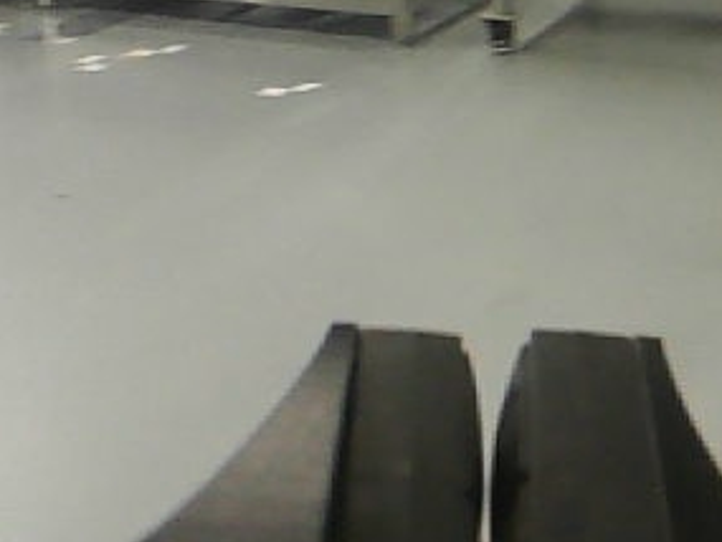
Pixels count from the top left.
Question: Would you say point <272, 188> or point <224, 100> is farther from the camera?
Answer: point <224, 100>

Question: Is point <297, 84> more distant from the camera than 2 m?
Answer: yes

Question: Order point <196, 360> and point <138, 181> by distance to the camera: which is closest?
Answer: point <196, 360>

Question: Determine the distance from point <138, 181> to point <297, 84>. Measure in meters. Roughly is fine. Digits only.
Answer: 0.6

